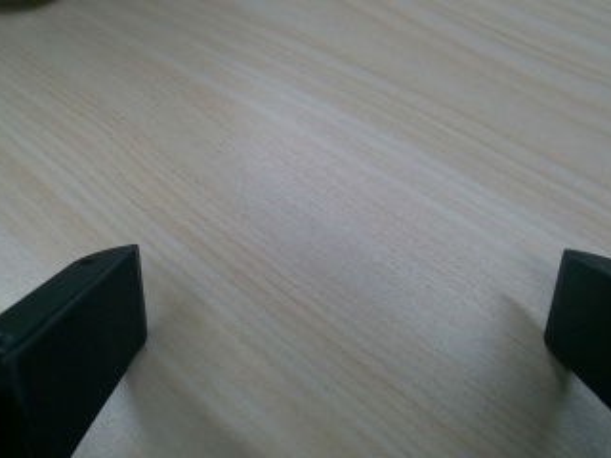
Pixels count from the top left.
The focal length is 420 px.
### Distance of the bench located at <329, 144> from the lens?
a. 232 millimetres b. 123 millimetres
b

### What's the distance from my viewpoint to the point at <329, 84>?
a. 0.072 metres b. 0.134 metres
b

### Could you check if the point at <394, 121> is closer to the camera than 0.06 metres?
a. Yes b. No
b

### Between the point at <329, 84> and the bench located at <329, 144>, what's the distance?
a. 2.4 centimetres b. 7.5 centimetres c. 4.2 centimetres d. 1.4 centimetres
a

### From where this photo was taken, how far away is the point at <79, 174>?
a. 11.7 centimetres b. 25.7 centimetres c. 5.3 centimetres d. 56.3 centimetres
a

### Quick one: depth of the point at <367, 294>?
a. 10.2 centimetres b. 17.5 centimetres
a

